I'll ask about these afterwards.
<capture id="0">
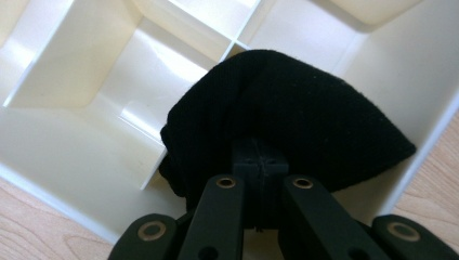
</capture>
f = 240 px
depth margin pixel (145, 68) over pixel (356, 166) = 2.4 inches
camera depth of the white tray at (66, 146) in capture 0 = 3.3 inches
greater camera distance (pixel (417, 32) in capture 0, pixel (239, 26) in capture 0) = pixel (239, 26) in capture 0
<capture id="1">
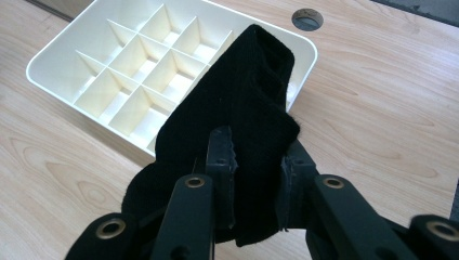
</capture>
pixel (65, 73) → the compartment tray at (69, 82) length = 0.6 inches
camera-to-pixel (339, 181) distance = 2.8 inches
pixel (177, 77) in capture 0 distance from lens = 5.1 inches
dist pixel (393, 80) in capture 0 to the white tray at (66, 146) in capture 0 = 4.8 inches
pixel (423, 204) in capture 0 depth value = 5.4 inches
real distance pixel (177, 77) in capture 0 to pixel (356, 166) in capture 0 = 3.9 inches
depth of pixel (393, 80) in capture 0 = 3.3 inches
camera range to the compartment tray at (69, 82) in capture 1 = 12.7 inches
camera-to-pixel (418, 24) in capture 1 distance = 14.3 inches
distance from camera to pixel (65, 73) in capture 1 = 12.3 inches
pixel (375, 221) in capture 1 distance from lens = 2.1 inches
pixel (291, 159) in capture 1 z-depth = 3.0 inches
